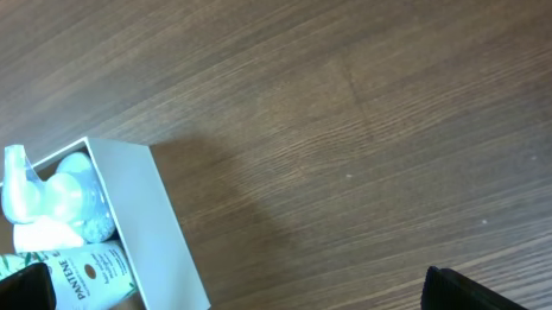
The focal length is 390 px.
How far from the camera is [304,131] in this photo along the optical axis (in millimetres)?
383

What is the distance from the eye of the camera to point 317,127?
0.380m

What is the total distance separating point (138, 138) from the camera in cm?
42.1

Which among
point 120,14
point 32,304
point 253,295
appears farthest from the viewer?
point 120,14

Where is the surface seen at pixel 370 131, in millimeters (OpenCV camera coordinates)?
(89, -23, 370)

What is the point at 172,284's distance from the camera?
35.0 centimetres

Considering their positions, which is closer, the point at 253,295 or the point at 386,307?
the point at 386,307

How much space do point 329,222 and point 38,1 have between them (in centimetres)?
45.0

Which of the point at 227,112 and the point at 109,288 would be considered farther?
the point at 227,112

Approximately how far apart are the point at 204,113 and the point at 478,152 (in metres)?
0.263

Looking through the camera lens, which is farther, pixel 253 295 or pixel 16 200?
pixel 253 295

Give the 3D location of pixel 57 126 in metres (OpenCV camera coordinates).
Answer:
(-0.264, -0.034, 0.445)

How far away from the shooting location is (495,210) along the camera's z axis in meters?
0.345

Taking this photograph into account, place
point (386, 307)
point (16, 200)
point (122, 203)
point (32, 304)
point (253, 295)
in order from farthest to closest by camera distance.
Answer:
point (253, 295), point (386, 307), point (122, 203), point (16, 200), point (32, 304)

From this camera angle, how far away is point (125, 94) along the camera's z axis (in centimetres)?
42.8

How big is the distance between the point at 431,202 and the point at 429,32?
0.156 meters

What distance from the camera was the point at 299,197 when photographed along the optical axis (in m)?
0.380

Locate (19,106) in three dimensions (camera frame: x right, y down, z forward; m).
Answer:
(-0.324, -0.061, 0.460)

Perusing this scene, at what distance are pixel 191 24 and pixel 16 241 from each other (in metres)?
0.272

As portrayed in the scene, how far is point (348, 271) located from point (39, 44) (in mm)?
451

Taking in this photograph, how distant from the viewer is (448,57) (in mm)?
360

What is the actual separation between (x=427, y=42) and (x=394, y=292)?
0.759 ft

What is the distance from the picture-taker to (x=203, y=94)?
0.408 m
